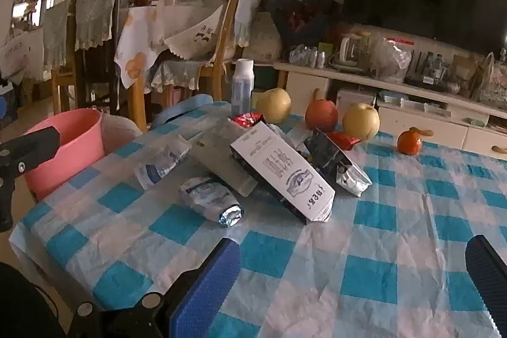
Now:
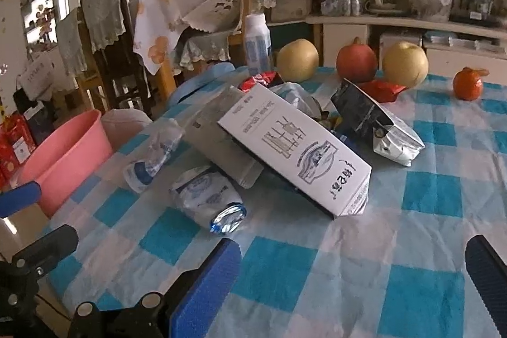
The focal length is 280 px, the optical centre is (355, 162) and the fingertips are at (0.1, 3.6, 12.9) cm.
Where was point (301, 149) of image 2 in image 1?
[290, 172]
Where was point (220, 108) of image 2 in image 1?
[221, 135]
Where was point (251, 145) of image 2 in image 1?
[255, 165]
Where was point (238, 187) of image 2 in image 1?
[237, 195]
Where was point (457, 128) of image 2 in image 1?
[397, 174]
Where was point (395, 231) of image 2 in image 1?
[349, 236]
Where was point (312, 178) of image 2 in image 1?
[296, 193]
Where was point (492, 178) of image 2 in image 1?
[420, 210]
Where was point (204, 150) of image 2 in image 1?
[208, 165]
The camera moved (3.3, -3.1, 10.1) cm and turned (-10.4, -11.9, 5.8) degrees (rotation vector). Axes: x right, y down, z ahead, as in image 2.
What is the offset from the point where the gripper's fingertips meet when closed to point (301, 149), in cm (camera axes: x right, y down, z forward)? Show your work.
Match in image 1: (290, 172)
Lens distortion: small
Corrected for the turn = (290, 172) rotated by (10.4, 11.9, -5.8) degrees = (348, 125)
Shift in x = 348 − 301 = 47 px
Pixels from centre = 348 − 355 = -7 px
Depth = (focal length × move right − pixels from centre × move ahead) / shift = (280 × 3.3 − (-7) × 10.1) / 47 = (924 − (-70.7)) / 47 = 994.7 / 47 = 21.2 cm
Right of the camera = (x − centre x) × depth / focal length = (301 − 355) × 21.2 / 280 = -4.1 cm
Down from the camera = (y − centre y) × depth / focal length = (149 − 162) × 21.2 / 280 = -1.0 cm
Offset = (right, down, depth) − fingertips = (-4.1, -1.0, 21.2) − (0.1, 3.6, 12.9) = (-4.2, -4.6, 8.3) cm
Between the fingers? no
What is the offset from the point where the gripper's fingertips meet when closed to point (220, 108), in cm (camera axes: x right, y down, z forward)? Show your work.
Match in image 1: (221, 135)
Lens distortion: significant, but it mostly cancels in the depth
Corrected for the turn = (221, 135) rotated by (10.4, 11.9, -5.8) degrees = (280, 97)
Shift in x = 280 − 220 = 60 px
Pixels from centre = 280 − 355 = -75 px
Depth = (focal length × move right − pixels from centre × move ahead) / shift = (280 × 3.3 − (-75) × 10.1) / 60 = (924 − (-757.5)) / 60 = 1681.5 / 60 = 28.0 cm
Right of the camera ≈ -15.0 cm
Down from the camera ≈ -6.0 cm
Offset = (right, down, depth) − fingertips = (-15.0, -6.0, 28.0) − (0.1, 3.6, 12.9) = (-15.1, -9.6, 15.1) cm
Between the fingers? no
